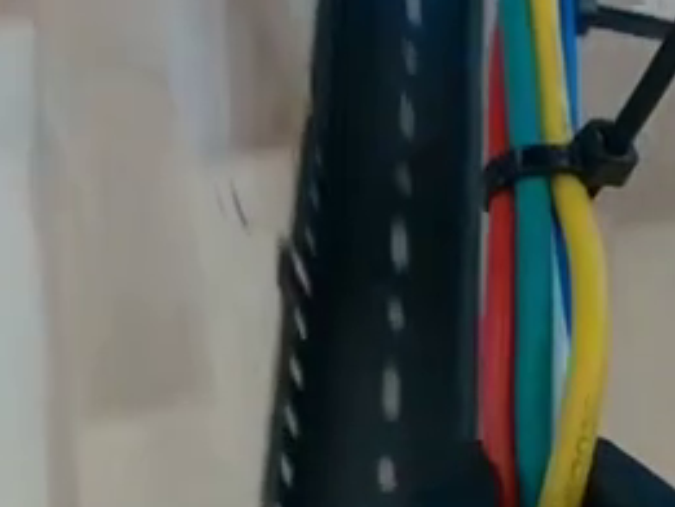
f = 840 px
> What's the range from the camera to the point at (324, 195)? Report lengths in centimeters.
I'd say 28.6 cm.
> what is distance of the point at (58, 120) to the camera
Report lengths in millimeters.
316 mm, roughly.
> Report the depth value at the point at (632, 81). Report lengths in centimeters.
The point at (632, 81) sits about 29.6 cm away.
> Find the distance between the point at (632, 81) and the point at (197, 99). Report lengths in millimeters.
Approximately 156 mm.
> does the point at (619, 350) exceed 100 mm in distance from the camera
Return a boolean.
True
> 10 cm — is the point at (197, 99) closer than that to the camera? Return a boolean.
False
